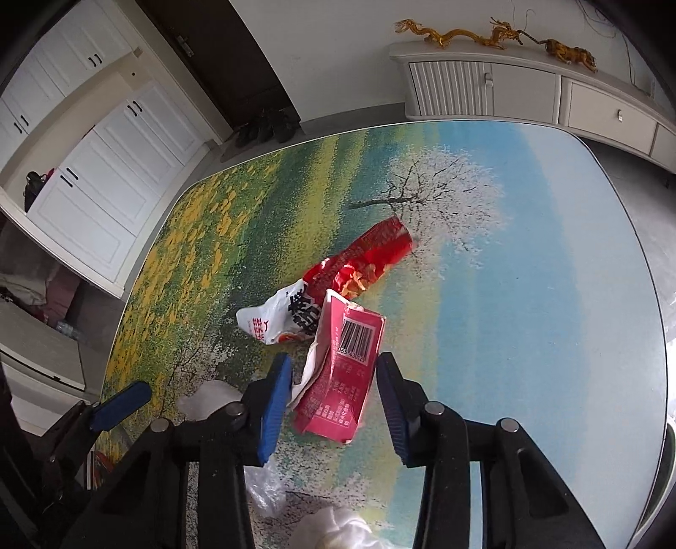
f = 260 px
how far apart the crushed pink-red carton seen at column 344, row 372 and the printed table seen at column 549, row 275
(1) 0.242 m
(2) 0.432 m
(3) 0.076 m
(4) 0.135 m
(4)
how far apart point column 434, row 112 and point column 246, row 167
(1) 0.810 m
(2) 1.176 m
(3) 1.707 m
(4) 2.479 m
(1)
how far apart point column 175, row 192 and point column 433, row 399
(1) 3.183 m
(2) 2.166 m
(2)
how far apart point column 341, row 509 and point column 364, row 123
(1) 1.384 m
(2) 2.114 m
(1)
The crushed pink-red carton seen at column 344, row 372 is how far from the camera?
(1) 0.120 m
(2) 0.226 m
(1)
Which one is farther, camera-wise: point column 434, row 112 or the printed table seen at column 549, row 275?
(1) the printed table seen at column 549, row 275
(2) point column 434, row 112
(2)
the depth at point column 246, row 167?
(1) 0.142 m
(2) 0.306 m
(2)
